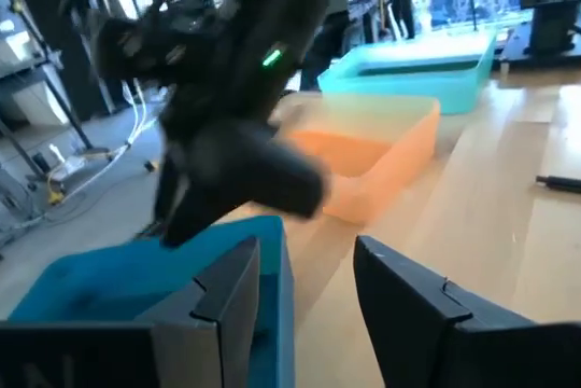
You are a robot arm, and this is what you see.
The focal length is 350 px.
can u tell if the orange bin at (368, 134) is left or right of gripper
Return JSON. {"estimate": "right"}
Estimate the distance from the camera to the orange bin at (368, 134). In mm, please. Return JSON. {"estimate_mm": 521}
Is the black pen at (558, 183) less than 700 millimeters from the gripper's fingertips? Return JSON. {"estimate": true}
